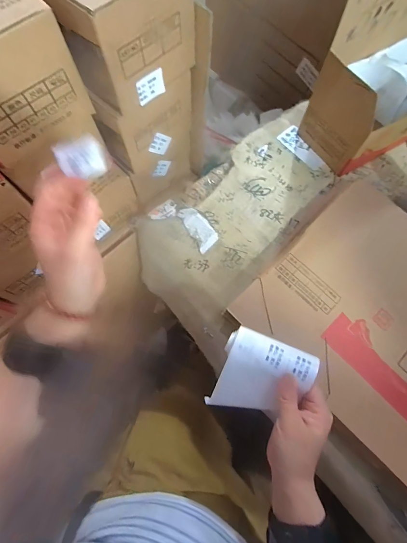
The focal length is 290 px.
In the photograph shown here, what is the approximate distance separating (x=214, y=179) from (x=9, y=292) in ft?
1.28

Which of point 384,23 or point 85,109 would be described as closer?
point 85,109

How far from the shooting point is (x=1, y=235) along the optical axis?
1.227ft

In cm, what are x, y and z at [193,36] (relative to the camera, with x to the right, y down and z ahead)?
(-1.3, -29.0, 35.7)

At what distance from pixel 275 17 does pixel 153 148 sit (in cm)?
93.3

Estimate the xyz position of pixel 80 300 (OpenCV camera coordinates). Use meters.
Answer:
(-0.117, 0.028, 0.274)

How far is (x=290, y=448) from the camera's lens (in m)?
0.30

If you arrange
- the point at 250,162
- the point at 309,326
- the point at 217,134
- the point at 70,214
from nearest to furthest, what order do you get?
the point at 70,214, the point at 309,326, the point at 250,162, the point at 217,134

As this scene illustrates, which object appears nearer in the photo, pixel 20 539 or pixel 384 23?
pixel 20 539

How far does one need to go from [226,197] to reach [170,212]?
0.10 metres

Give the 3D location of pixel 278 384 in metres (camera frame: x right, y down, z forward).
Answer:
(0.084, 0.127, 0.323)

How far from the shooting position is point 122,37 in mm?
291

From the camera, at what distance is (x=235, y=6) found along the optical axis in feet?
3.23

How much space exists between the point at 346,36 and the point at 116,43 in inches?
13.69

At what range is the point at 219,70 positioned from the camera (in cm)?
113.3

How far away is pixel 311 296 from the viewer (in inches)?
17.04

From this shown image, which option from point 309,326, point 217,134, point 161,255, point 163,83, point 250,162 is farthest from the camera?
point 217,134

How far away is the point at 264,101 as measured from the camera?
45.78 inches

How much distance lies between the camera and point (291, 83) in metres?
1.09

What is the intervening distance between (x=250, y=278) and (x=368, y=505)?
0.37 meters

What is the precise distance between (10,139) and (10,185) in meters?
0.05

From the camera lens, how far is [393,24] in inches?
18.11

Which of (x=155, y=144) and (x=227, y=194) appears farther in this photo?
(x=227, y=194)
